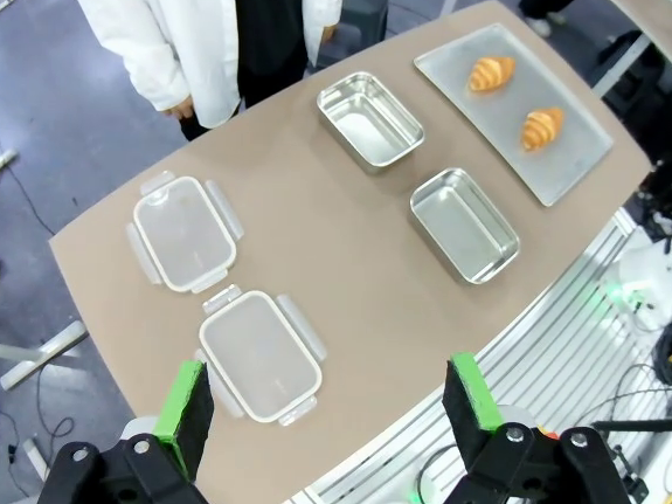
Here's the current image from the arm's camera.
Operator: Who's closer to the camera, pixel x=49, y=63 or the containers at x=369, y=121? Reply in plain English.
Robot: Out of pixel x=49, y=63 and the containers at x=369, y=121, closest to the camera is the containers at x=369, y=121.
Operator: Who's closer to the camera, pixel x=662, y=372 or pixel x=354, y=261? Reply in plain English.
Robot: Out of pixel x=662, y=372 and pixel x=354, y=261, closest to the camera is pixel x=354, y=261.
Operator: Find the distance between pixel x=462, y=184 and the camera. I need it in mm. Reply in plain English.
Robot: Pixel x=462, y=184 is at a depth of 712mm.
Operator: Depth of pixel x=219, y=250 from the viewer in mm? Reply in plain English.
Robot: Pixel x=219, y=250 sits 670mm from the camera.
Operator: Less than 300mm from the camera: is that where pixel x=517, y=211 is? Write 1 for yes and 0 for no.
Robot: 0
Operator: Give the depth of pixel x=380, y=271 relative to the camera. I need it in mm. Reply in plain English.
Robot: Relative to the camera, pixel x=380, y=271 sits at a depth of 690mm.
